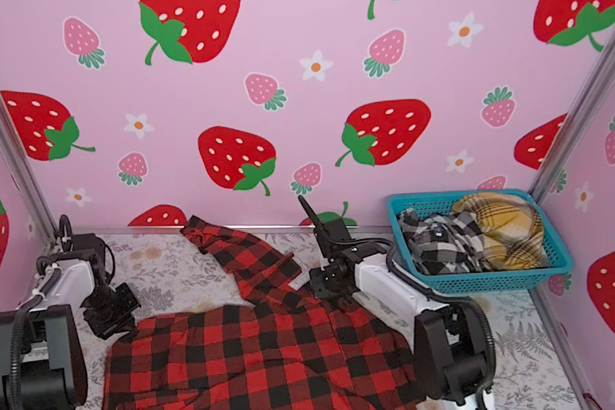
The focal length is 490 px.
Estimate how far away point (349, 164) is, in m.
1.13
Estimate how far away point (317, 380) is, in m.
0.93
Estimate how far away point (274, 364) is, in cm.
95.5
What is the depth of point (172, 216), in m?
1.24
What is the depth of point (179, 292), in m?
1.11
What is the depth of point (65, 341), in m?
0.58
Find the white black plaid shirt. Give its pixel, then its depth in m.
(445, 244), 1.063 m
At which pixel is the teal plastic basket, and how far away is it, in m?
(468, 238), 1.102 m
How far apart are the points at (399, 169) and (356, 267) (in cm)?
41.9
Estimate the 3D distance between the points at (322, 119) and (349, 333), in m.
0.46
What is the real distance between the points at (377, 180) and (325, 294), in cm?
33.6
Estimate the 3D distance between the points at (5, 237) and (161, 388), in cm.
49.6
